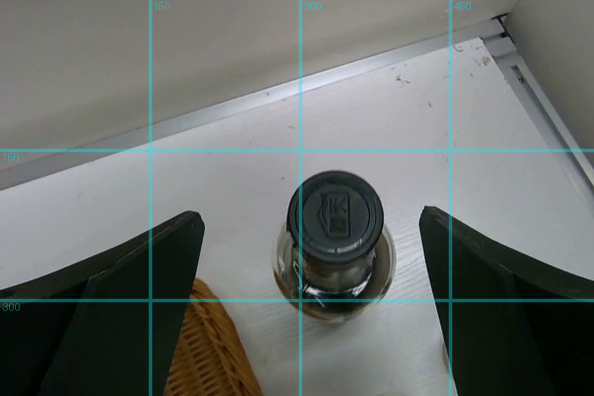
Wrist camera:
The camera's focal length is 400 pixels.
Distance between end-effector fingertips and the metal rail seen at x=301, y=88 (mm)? 309 millimeters
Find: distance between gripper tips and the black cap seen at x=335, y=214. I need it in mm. 31 millimeters
